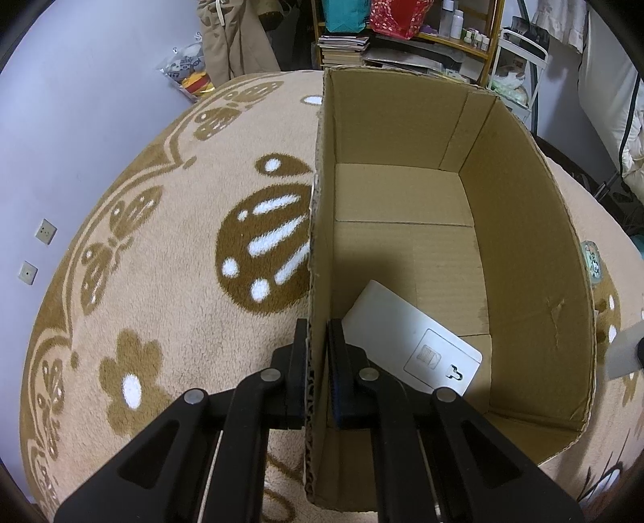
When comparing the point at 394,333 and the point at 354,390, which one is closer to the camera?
the point at 354,390

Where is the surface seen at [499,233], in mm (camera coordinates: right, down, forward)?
(144, -24, 160)

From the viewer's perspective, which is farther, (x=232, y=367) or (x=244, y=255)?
(x=244, y=255)

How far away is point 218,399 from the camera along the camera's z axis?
0.069 metres

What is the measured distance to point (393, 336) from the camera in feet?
0.519

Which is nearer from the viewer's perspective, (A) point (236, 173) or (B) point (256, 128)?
(A) point (236, 173)

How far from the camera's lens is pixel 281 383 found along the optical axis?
0.075 metres

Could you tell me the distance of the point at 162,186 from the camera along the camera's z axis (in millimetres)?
267

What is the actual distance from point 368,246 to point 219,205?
0.153 m

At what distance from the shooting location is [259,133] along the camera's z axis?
281mm

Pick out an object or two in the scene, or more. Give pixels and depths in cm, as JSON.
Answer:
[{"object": "white flat card", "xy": [407, 334], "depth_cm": 15.8}, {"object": "open cardboard box", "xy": [519, 250], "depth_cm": 13.4}]

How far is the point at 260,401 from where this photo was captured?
6.5 centimetres

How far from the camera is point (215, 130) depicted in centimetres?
30.8

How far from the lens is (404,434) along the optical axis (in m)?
0.051

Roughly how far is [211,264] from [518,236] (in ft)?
0.821

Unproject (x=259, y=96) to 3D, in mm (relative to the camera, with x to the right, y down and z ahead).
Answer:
(-101, -280, 343)

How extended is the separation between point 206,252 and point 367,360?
18.3cm

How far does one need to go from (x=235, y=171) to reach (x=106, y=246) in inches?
8.12
